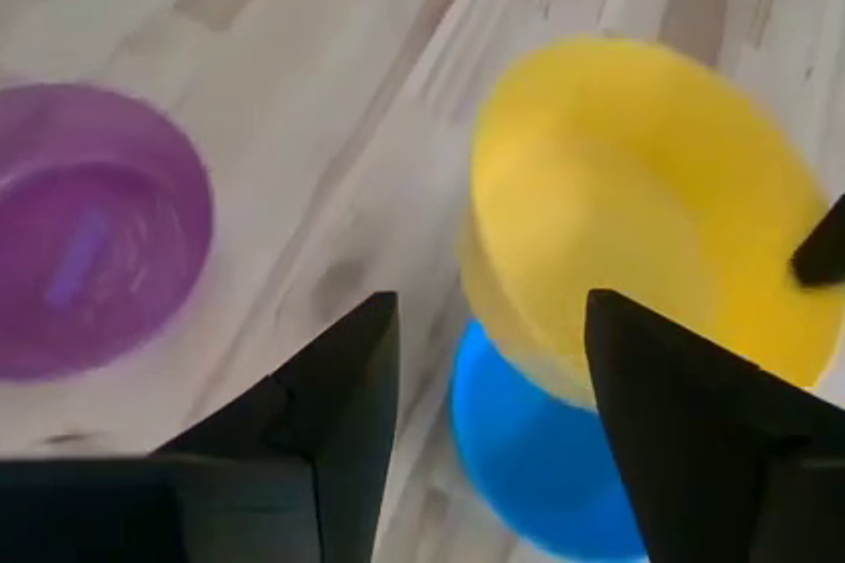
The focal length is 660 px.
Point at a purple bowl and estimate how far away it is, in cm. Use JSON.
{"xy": [39, 219], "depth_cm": 28.2}
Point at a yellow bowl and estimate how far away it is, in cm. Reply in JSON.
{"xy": [643, 191], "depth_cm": 22.1}
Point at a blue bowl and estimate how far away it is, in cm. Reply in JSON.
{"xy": [537, 459], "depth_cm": 29.0}
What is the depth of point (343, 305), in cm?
30.0
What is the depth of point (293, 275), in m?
0.300
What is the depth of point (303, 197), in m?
0.316
